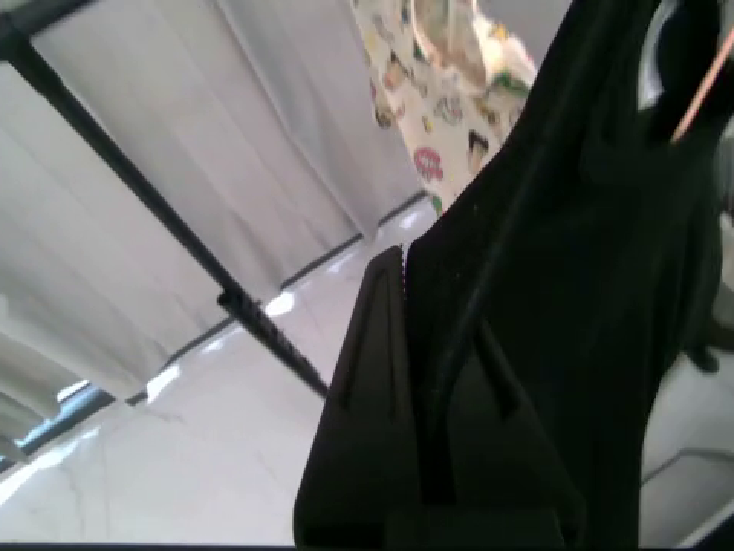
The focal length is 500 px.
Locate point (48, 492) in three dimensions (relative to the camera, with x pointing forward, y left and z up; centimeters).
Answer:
(154.1, 100.2, -68.2)

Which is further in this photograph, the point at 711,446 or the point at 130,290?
the point at 130,290

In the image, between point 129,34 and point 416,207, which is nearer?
point 129,34

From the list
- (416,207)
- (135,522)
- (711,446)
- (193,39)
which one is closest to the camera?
(711,446)

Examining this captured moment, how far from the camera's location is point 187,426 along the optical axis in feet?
4.99

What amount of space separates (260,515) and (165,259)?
30.82 inches

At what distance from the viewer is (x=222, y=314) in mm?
1687

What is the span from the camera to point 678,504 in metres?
0.82

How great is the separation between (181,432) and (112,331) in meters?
0.38

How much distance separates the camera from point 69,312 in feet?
4.66

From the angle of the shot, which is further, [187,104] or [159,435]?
[159,435]

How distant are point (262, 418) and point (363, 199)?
0.77m

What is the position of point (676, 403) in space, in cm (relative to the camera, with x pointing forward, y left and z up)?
(109.0, -68.6, -28.3)

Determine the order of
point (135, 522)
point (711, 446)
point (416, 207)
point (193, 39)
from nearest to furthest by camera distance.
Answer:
point (711, 446), point (193, 39), point (135, 522), point (416, 207)

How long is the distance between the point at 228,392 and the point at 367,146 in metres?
0.90

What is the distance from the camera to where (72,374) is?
146.3 centimetres

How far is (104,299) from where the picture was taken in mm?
1482

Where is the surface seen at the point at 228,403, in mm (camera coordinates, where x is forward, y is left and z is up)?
(1523, 424, -394)

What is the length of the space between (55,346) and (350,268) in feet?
2.98

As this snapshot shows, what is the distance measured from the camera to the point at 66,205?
128.6 cm

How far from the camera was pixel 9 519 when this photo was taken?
152.6 centimetres

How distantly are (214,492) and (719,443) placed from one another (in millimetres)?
1223

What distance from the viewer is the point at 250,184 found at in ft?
4.90
